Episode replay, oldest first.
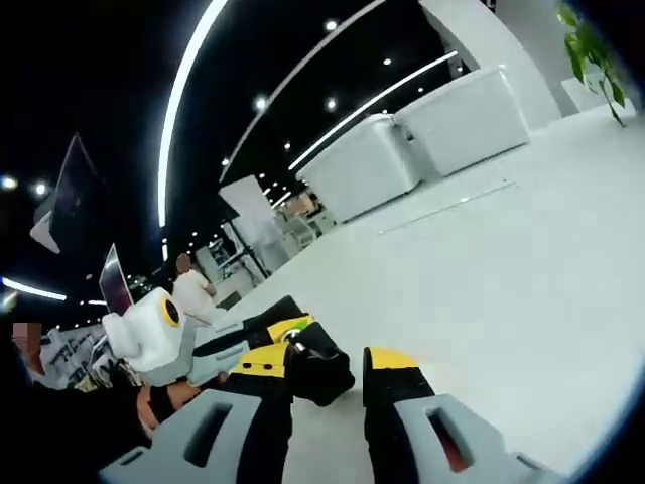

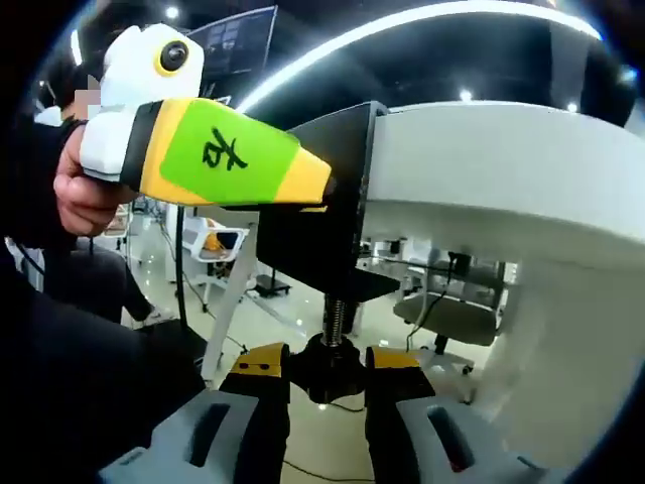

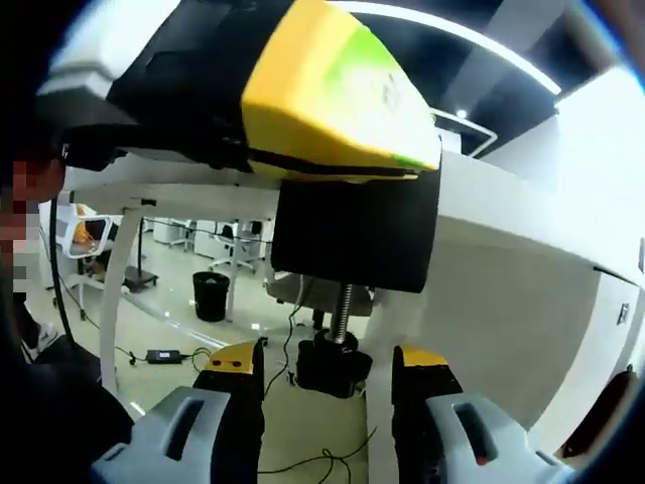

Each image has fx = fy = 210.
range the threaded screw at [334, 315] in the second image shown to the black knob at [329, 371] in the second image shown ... 2.6 centimeters.
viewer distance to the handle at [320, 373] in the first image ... 9.7 centimeters.
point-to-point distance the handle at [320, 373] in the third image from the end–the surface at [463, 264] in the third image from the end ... 15.5 centimeters.
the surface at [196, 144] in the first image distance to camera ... 275.8 centimeters.
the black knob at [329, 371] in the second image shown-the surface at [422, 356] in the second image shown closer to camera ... The black knob at [329, 371] in the second image shown.
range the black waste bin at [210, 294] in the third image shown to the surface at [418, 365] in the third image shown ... 141.0 centimeters.
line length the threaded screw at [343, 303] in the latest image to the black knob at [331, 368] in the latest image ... 3.1 centimeters.
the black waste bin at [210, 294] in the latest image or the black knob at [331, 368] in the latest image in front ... The black knob.
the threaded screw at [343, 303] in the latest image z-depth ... 8.8 centimeters.
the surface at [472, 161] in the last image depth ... 6.0 centimeters.
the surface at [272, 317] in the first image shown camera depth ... 19.0 centimeters.
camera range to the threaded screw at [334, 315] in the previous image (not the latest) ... 8.3 centimeters.
